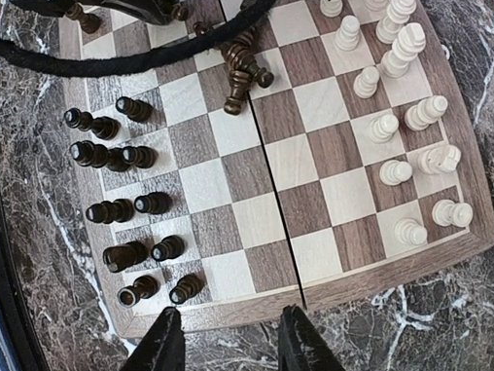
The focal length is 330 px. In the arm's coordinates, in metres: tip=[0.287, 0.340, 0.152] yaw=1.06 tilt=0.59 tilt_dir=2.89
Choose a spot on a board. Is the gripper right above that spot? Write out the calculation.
Board: pixel (285, 215)
Where the gripper would land: (262, 256)
Gap right in the picture ≈ 0.015 m
Gap up in the picture ≈ 0.027 m
Picture right, in the arm's axes = (cos(yaw), sin(yaw)) = (cos(1.06), sin(1.06)) = (0.489, 0.872)
Picture up, in the arm's axes = (-sin(yaw), cos(yaw)) = (-0.872, 0.489)
Move = gap right · picture right + gap up · picture up = 0.015 · (0.489, 0.872) + 0.027 · (-0.872, 0.489) = (-0.016, 0.026) m
New position = tip + move = (0.287, 0.340) + (-0.016, 0.026) = (0.271, 0.366) m
Distance to move = √((-0.016)² + 0.026²) = 0.031 m
Lined up (within 0.02 m)? 0.031 ≥ 0.02, so no
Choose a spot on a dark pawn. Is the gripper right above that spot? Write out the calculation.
Dark pawn: pixel (171, 246)
Where the gripper would land: (262, 256)
Gap right in the picture ≈ -0.056 m
Gap up in the picture ≈ 0.008 m
Picture right, in the arm's axes = (cos(yaw), sin(yaw)) = (cos(1.06), sin(1.06)) = (0.489, 0.872)
Picture up, in the arm's axes = (-sin(yaw), cos(yaw)) = (-0.872, 0.489)
Move = gap right · picture right + gap up · picture up = -0.056 · (0.489, 0.872) + 0.008 · (-0.872, 0.489) = (-0.034, -0.045) m
New position = tip + move = (0.287, 0.340) + (-0.034, -0.045) = (0.253, 0.295) m
Distance to move = √((-0.034)² + (-0.045)²) = 0.056 m
Lined up (within 0.02 m)? 0.056 ≥ 0.02, so no
